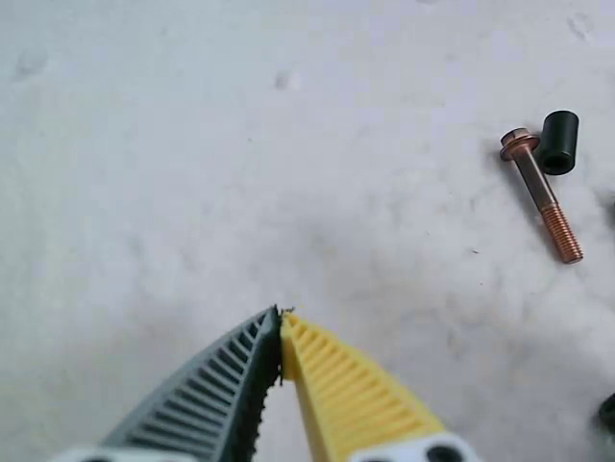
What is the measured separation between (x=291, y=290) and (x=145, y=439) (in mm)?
135

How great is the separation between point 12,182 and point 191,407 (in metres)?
0.239

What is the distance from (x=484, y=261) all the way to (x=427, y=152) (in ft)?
0.244

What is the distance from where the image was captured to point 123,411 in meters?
0.201

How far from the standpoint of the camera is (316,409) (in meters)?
0.092

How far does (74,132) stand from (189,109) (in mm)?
75

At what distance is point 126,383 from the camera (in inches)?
8.11

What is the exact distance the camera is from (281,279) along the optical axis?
21.5 centimetres

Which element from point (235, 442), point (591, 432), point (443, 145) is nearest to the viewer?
point (235, 442)

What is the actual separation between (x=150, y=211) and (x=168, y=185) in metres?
0.019

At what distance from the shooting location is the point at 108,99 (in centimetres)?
29.0

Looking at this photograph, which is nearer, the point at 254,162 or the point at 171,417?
the point at 171,417

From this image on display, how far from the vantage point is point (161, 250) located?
23.0cm

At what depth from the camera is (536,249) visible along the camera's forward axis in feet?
0.739

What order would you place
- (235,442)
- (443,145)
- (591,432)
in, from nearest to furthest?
(235,442), (591,432), (443,145)

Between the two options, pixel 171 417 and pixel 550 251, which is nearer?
pixel 171 417

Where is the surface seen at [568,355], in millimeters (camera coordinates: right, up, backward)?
(118, -56, -197)

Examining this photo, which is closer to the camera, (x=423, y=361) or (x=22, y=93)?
(x=423, y=361)

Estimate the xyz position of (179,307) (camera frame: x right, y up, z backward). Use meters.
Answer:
(-0.065, -0.037, -0.215)

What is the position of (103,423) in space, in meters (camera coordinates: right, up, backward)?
(-0.094, -0.087, -0.199)

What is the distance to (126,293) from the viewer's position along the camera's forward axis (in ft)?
0.735

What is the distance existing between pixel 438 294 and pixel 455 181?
7.1cm

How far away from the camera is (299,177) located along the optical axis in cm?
24.4
